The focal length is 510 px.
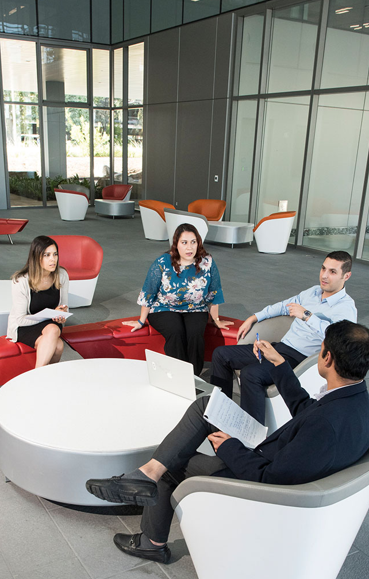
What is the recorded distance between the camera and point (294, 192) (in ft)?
34.9

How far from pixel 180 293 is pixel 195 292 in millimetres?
129

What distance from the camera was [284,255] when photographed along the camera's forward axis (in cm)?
1009

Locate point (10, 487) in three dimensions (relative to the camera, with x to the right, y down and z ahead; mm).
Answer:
(-972, 1107, 2843)

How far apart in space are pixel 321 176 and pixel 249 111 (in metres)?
2.62

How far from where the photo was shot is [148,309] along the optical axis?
423 centimetres

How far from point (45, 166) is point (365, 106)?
32.3ft

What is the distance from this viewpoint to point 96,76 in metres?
16.1

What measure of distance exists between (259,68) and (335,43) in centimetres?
206

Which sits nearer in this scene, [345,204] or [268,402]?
[268,402]

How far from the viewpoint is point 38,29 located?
1451 centimetres

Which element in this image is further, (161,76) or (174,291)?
(161,76)

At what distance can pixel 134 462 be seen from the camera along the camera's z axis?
97.9 inches

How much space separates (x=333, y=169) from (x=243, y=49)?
3.86 metres

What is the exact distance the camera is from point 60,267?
4183 millimetres

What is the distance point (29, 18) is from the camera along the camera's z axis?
14293 millimetres

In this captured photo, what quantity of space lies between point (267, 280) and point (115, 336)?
168 inches

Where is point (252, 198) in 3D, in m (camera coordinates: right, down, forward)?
(1.58, -2.11, 11.71)

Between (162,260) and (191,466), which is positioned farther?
(162,260)

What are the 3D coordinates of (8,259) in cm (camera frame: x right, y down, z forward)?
(-300, -52, 865)

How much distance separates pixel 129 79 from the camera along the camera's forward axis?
1555 cm

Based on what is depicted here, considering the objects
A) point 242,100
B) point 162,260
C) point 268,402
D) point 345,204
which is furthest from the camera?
point 242,100

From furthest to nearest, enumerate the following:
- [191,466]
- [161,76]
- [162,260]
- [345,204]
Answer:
[161,76] > [345,204] > [162,260] > [191,466]
